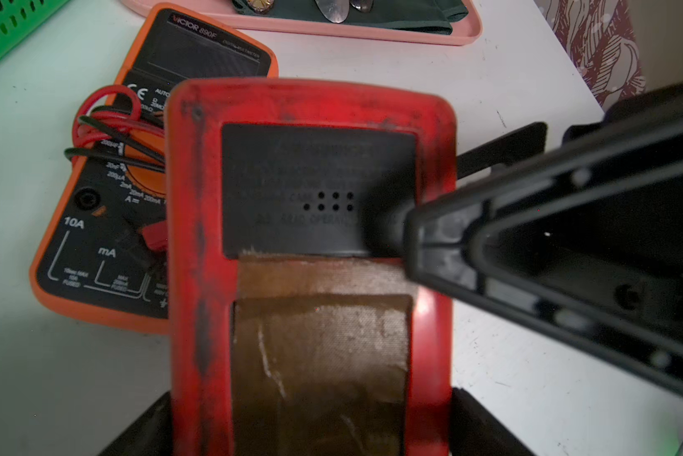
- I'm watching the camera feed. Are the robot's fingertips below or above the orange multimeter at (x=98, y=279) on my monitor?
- below
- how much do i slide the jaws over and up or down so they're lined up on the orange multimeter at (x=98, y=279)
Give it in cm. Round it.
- left by 9 cm, then up by 2 cm
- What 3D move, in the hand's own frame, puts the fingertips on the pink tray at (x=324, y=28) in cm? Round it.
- right by 1 cm, then up by 14 cm, then forward by 25 cm
